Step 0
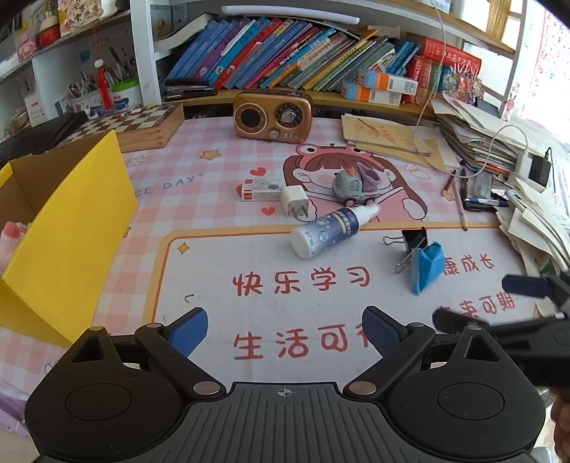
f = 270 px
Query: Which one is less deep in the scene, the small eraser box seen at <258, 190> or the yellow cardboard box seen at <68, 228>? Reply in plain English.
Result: Between the small eraser box seen at <258, 190> and the yellow cardboard box seen at <68, 228>, the one closer to the camera is the yellow cardboard box.
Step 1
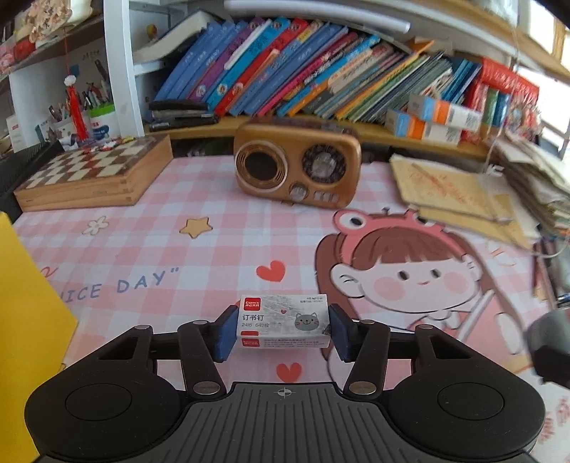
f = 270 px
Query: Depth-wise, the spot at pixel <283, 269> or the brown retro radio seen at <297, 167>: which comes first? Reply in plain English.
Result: Checking the spot at pixel <283, 269> against the brown retro radio seen at <297, 167>, the one with less depth is the spot at pixel <283, 269>.
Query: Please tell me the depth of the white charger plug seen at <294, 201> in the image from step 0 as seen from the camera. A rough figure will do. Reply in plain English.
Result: The camera sees the white charger plug seen at <294, 201> in the image from step 0 at a depth of 30 centimeters.
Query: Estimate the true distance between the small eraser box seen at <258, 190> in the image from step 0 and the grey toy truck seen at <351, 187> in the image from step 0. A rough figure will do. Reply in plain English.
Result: Measured point to point, the small eraser box seen at <258, 190> in the image from step 0 and the grey toy truck seen at <351, 187> in the image from step 0 are 12 centimeters apart.
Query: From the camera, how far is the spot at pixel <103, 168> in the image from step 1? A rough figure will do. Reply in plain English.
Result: Along the camera's viewing axis, the spot at pixel <103, 168> in the image from step 1 is 28 centimeters out.
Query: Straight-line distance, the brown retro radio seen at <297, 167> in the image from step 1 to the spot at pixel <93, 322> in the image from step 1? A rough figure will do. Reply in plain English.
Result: The segment joining the brown retro radio seen at <297, 167> in the image from step 1 and the spot at pixel <93, 322> in the image from step 1 has a length of 24 centimeters.
